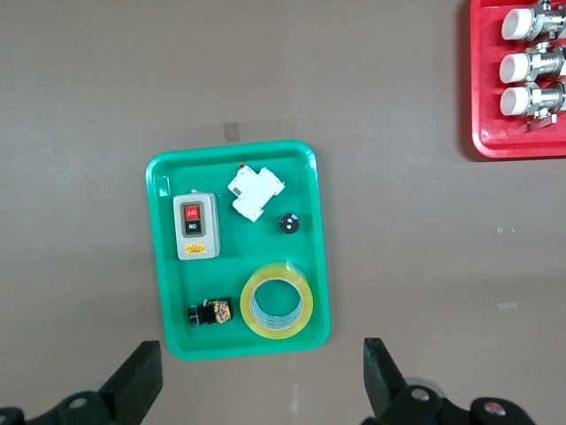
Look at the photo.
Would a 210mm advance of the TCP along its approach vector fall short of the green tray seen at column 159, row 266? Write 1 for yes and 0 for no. 1
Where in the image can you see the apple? I don't see any apple in this image.
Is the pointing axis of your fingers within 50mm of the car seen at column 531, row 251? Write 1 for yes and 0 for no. I can't see the car here.
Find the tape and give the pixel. column 278, row 302
